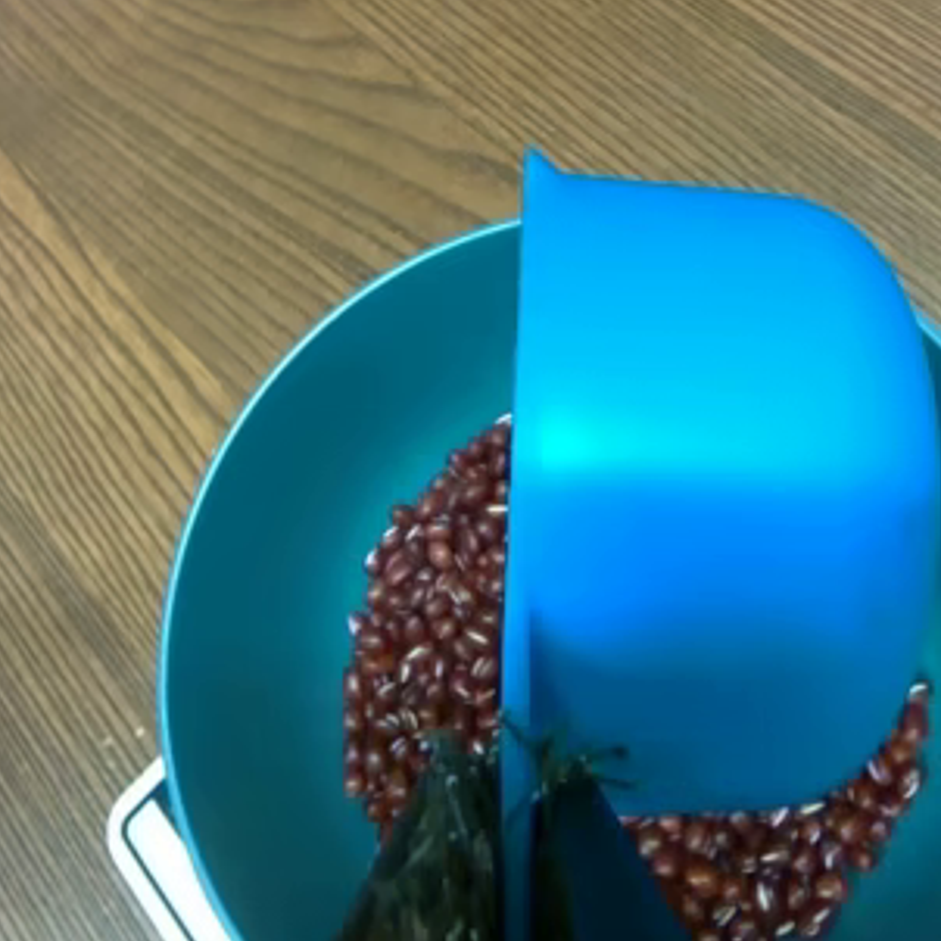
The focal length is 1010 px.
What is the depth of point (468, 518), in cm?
24.6
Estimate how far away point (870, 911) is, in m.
0.200
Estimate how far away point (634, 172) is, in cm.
32.6
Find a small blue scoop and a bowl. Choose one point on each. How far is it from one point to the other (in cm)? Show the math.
Small blue scoop: at (724, 415), depth ~ 10.0 cm
Bowl: at (387, 391), depth ~ 23.5 cm
Offset in the image plane ~ 5.3 cm
Depth offset = 23.5 - 10.0 = 13.5 cm
Distance = sqrt(offset in the image plane**2 + depth offset**2) = sqrt(5.3**2 + 13.5**2) = 14.5 cm
